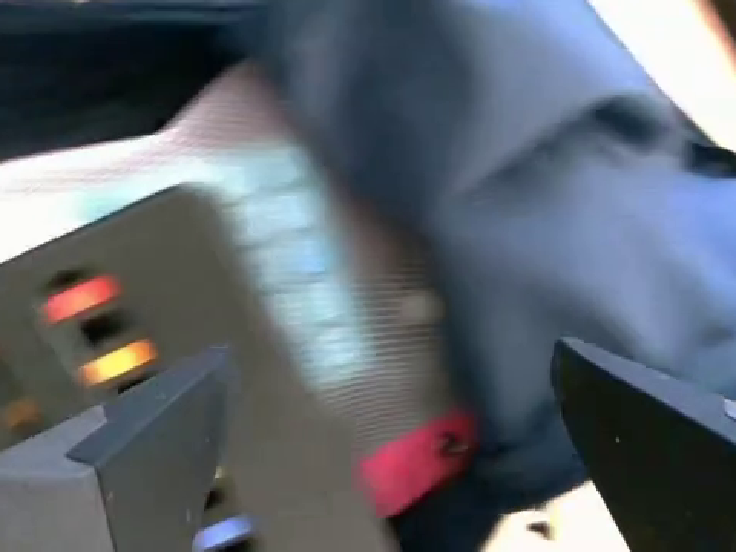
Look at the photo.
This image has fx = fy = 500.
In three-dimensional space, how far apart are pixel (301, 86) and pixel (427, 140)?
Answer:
4.6 cm
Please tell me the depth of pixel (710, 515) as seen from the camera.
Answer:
6.8 cm
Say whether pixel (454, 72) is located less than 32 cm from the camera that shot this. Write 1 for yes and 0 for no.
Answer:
1
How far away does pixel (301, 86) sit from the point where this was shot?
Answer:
16.4 cm
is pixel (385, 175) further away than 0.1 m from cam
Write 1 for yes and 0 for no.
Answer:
1
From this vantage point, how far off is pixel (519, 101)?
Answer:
15.6 cm
